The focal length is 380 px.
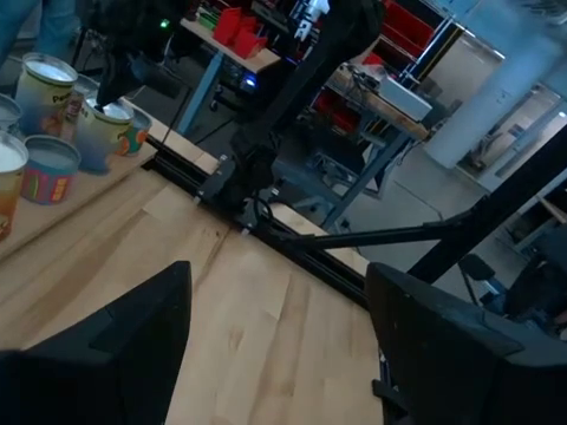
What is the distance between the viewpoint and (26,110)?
0.488 meters

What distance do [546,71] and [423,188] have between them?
2046 mm

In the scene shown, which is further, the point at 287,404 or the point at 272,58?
the point at 272,58

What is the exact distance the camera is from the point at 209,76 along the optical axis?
102.38 inches

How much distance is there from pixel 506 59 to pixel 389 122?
3.606 meters

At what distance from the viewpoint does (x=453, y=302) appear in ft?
0.267

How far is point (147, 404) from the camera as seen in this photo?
0.070m

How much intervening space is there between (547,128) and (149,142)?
5791 mm

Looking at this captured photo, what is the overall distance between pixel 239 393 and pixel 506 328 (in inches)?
17.58

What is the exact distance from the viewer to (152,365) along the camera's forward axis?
7.2 cm

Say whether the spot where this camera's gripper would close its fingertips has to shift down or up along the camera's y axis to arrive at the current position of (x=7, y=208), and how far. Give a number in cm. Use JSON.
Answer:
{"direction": "up", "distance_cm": 2.4}

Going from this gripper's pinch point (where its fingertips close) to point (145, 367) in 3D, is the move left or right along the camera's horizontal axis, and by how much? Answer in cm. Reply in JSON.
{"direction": "left", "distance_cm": 2.6}

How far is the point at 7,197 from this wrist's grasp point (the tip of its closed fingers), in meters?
0.347

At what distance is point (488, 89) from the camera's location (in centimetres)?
506.4

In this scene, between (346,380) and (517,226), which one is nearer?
(346,380)

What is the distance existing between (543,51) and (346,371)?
5.639 m

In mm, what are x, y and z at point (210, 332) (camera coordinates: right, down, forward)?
(-98, 161, 504)

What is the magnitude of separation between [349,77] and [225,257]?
1909mm

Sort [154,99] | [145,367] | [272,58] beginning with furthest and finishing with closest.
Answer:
1. [154,99]
2. [272,58]
3. [145,367]

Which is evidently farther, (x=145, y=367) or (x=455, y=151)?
(x=455, y=151)

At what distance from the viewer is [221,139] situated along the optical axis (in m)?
3.105

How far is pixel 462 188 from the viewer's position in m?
5.398

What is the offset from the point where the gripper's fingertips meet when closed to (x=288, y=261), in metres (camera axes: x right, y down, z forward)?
(0.008, 0.075, 0.634)

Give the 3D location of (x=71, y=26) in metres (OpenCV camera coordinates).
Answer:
(-1.137, -0.999, 1.951)

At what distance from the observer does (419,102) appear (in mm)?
2285

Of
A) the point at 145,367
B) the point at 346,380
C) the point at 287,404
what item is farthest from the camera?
the point at 346,380

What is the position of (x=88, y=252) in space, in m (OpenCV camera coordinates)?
(-0.258, 0.052, 0.483)
